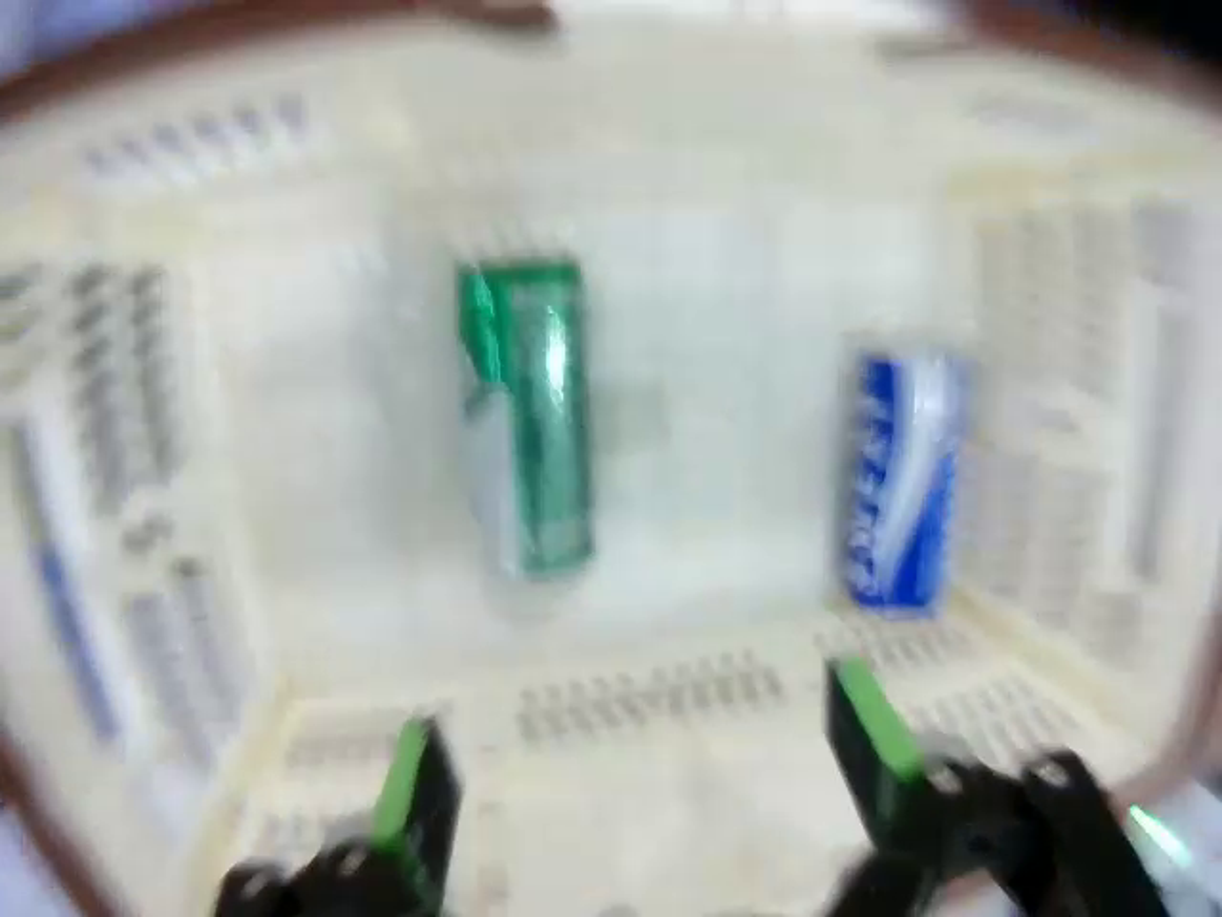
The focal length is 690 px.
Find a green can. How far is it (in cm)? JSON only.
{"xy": [524, 419], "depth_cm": 26.6}
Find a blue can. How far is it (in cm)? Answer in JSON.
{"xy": [898, 478], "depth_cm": 30.5}
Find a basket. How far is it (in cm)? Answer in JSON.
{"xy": [174, 440], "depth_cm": 23.4}
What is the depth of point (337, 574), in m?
0.320
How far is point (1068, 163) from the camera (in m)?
0.202
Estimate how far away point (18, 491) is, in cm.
13.5
